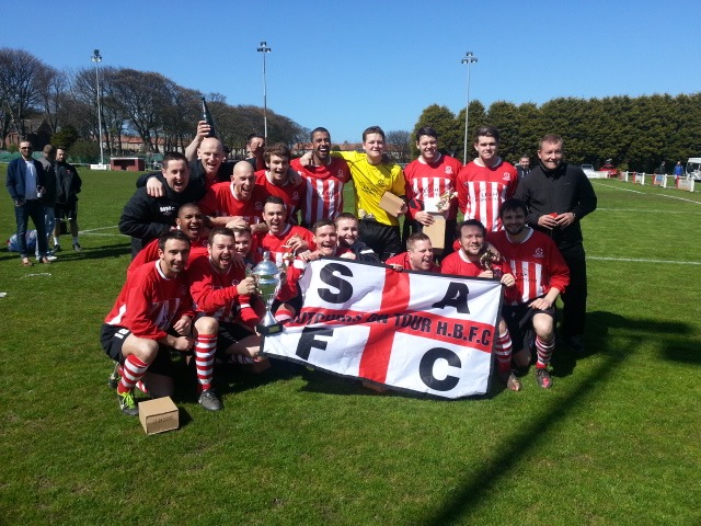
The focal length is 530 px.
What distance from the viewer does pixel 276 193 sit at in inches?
219

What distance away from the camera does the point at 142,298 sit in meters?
3.95

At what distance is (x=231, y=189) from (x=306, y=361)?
2.00 meters

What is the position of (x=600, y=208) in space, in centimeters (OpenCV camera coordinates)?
(1011, -219, 2134)

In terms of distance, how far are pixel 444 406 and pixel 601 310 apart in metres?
3.95

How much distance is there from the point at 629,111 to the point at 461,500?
70431mm

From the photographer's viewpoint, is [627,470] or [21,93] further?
[21,93]

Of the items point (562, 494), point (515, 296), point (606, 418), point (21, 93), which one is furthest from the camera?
point (21, 93)

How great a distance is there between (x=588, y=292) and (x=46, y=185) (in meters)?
9.63

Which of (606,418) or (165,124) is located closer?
(606,418)

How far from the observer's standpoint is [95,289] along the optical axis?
7887 millimetres

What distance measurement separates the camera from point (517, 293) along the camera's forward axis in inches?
190

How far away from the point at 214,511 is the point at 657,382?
3.96 meters

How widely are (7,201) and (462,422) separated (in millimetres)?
21216

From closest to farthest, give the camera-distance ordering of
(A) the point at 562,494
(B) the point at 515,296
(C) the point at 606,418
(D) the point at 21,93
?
(A) the point at 562,494, (C) the point at 606,418, (B) the point at 515,296, (D) the point at 21,93

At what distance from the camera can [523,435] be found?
12.4 ft

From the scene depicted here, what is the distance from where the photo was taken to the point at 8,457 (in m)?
3.42

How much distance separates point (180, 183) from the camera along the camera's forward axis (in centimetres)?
488

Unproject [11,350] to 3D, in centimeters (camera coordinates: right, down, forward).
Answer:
(-341, 88, 532)

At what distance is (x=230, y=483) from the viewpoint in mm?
3170

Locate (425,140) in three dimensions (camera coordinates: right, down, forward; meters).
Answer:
(0.80, -1.30, 5.64)

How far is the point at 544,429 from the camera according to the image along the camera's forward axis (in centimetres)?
388
